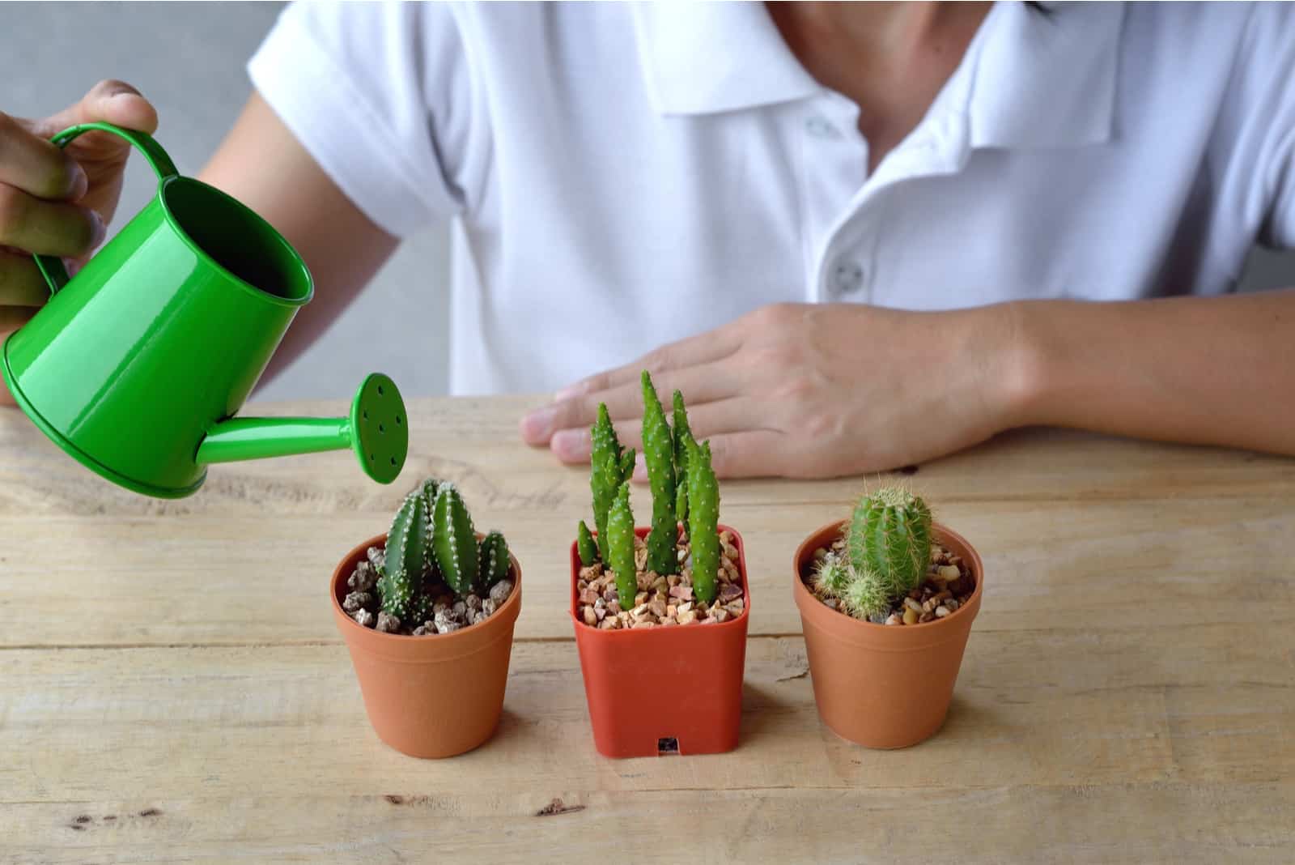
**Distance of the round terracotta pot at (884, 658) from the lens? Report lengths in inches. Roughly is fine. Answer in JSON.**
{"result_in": 19}

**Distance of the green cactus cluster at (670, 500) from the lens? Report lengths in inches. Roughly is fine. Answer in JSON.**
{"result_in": 19}

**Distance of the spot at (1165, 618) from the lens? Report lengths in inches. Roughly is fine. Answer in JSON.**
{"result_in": 21}

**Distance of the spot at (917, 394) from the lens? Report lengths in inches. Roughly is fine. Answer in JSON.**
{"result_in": 24}

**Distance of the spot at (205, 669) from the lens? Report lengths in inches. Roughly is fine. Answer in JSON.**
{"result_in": 21}

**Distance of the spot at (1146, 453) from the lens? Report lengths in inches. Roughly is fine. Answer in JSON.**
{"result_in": 25}

